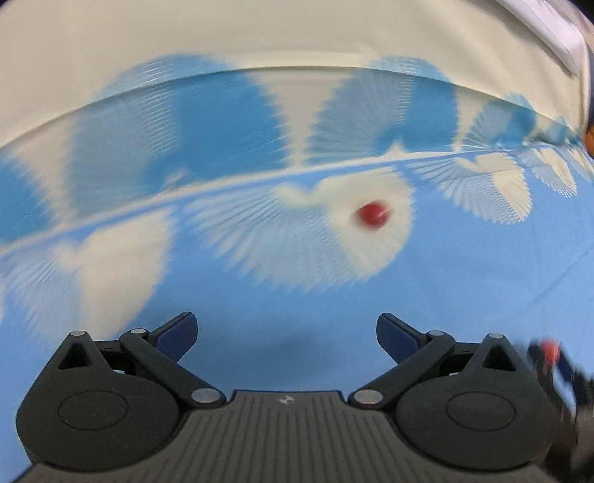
Pixel [95, 231] or pixel [338, 23]: which one is nearer the camera? Reply in plain English. Of pixel [95, 231] and pixel [338, 23], the lower depth value goes to pixel [338, 23].
How far away does the loose red fruit @ [373, 215] sit from the point where this was shot? Round it. Reply in plain English. In this image, the depth of the loose red fruit @ [373, 215] is roughly 30 cm.
I want to know how far pixel [513, 151] is from the camera. Round it. Reply in plain English. The photo places pixel [513, 151] at a depth of 41 cm.
distance from the loose red fruit @ [373, 215] to pixel [513, 151]? Round it. Reply in plain English. From the loose red fruit @ [373, 215] to pixel [513, 151] it is 43 cm.
Report the depth value at pixel [191, 260]. Round it. Reply in plain English. The range from the camera to pixel [191, 260] is 28 cm.
I want to know how far pixel [191, 260] is from pixel [105, 236]. Round it. Reply in plain English. Between pixel [191, 260] and pixel [105, 236], the distance is 12 cm.
I want to know how far pixel [176, 116] is from pixel [374, 47]. Round it. Reply in plain English. The Euclidean distance from pixel [176, 116] to pixel [374, 47] measures 24 cm.
